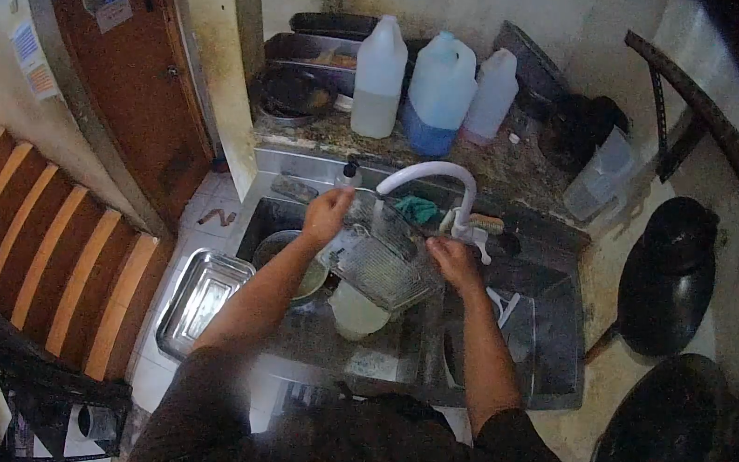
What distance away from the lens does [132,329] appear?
1.166 metres

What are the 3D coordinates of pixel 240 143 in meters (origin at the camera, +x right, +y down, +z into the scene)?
(-0.384, -0.275, 0.781)

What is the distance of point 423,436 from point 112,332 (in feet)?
5.188

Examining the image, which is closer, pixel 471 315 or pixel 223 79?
pixel 471 315

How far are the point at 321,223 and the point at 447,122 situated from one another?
0.409m

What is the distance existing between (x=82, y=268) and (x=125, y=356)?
0.575 m

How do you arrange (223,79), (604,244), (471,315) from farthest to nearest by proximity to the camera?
(604,244)
(223,79)
(471,315)

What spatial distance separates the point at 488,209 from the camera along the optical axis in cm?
83.3

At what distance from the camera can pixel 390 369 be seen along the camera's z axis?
80.0 centimetres

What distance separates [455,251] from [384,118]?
375mm

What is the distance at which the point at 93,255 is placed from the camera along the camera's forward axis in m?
1.017

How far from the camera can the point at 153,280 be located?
4.497 ft

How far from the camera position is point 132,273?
1.202m

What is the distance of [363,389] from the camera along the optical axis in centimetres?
52.7

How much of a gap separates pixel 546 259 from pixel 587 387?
478 millimetres

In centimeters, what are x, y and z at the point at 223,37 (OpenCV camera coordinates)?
(-32.6, -47.4, 50.0)

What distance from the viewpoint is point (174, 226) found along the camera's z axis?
1500 millimetres

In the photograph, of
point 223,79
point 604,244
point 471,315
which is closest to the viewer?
point 471,315

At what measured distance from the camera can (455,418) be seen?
0.506m

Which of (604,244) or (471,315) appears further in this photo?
(604,244)

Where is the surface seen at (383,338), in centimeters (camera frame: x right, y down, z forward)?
(4.7, 32.4, 82.5)

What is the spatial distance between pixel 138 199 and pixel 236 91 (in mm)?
995
